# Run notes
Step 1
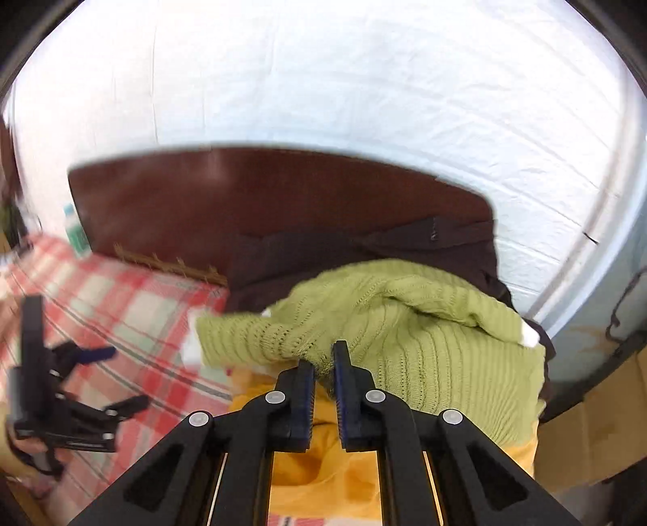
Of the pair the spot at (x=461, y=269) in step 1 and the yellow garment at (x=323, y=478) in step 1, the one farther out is the spot at (x=461, y=269) in step 1.
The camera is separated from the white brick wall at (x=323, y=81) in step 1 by 21.1 cm.
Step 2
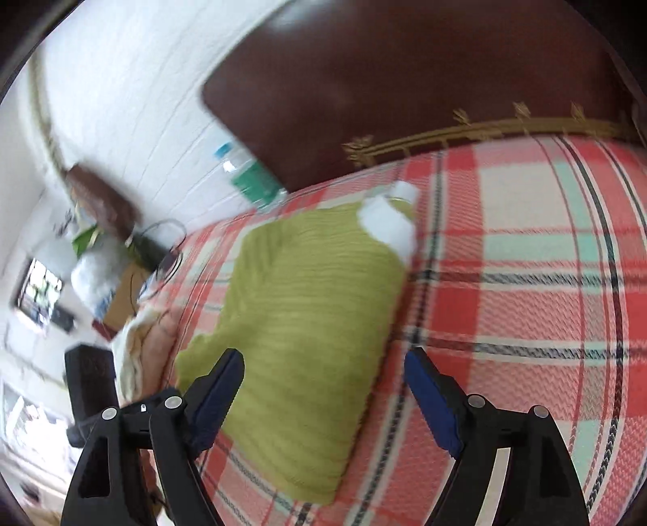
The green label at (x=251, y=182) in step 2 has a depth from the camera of 39.7 cm.
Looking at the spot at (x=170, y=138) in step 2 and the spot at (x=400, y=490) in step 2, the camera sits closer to the spot at (x=400, y=490) in step 2.
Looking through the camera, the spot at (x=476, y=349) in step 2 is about 12.9 cm away.
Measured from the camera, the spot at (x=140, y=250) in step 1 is 41.6 cm away.
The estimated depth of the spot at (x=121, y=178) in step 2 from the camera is 59.1 cm.
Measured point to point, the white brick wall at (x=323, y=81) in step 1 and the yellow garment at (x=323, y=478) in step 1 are 39.1 cm apart.
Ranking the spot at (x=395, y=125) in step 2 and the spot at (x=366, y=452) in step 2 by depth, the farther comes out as the spot at (x=395, y=125) in step 2.
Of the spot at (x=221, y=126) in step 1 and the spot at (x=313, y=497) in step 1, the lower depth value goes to the spot at (x=313, y=497) in step 1.
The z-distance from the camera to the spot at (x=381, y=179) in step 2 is 26.9 cm.
